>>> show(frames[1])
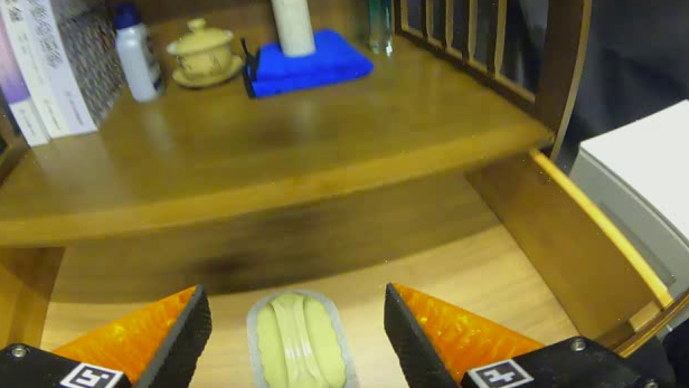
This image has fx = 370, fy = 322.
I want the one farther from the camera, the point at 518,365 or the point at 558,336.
the point at 558,336
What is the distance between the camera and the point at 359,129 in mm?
311 mm
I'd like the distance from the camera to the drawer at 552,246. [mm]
289 mm
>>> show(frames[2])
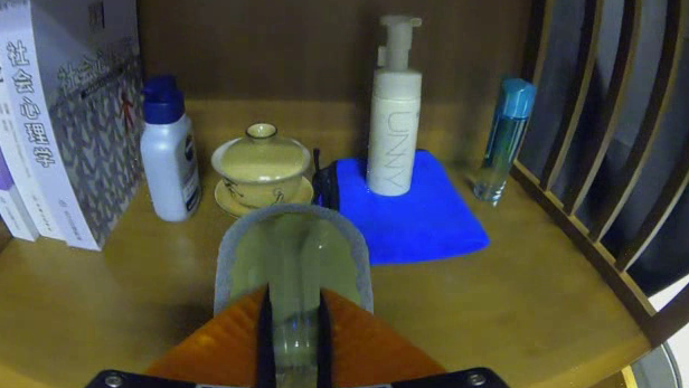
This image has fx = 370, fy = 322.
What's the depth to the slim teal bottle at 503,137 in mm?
327 mm
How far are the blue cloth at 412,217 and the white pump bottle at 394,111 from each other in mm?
103 mm
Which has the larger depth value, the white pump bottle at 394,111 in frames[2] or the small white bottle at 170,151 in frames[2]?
the white pump bottle
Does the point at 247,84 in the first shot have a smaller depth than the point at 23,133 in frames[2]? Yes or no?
no
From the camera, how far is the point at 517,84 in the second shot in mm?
295 mm
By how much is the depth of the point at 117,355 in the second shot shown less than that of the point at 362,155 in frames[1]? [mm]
103 mm
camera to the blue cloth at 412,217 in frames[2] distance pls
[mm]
311 mm
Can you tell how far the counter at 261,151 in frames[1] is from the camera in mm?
290 mm
